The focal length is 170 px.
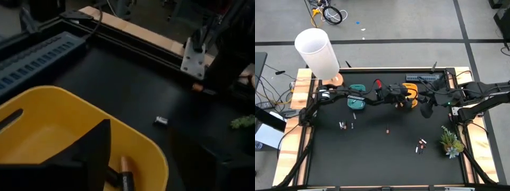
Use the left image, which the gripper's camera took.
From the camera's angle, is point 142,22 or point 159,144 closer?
point 159,144

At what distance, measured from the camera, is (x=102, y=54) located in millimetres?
356

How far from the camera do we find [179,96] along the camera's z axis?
0.325 metres

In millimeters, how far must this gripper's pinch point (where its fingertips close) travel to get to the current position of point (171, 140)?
22

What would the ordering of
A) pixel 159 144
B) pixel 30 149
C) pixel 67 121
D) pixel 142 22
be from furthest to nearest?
1. pixel 142 22
2. pixel 159 144
3. pixel 67 121
4. pixel 30 149

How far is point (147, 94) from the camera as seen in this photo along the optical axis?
30.4cm

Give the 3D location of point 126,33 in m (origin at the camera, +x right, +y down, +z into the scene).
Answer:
(-0.002, -0.150, 0.416)

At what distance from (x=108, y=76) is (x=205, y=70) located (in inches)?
8.40

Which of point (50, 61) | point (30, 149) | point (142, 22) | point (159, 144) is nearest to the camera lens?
point (30, 149)

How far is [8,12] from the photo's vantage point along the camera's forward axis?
2.070 metres

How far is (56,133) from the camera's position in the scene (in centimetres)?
20.0

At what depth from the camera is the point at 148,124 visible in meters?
0.258

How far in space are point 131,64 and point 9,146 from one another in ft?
0.837

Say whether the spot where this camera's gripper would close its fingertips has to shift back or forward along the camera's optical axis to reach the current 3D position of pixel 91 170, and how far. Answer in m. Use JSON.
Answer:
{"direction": "back", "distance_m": 0.046}

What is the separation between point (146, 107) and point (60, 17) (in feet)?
0.966

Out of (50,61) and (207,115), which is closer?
(50,61)

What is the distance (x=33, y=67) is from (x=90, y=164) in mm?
233

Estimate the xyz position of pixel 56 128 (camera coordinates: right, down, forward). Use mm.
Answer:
(-85, 39, 204)

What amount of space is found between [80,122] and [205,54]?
1.278 ft

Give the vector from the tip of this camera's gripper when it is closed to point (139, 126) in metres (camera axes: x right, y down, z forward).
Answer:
(0.011, 0.025, 0.140)

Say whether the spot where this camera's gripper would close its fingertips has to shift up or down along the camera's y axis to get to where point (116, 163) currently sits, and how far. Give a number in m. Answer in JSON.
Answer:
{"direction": "down", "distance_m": 0.056}

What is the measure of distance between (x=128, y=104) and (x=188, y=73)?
0.158 meters

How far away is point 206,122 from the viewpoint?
0.964 ft

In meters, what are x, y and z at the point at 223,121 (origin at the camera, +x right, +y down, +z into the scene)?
(0.171, 0.047, 0.308)

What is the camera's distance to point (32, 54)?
0.267 m

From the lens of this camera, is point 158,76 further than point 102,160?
Yes

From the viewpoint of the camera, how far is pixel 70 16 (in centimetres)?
40.2
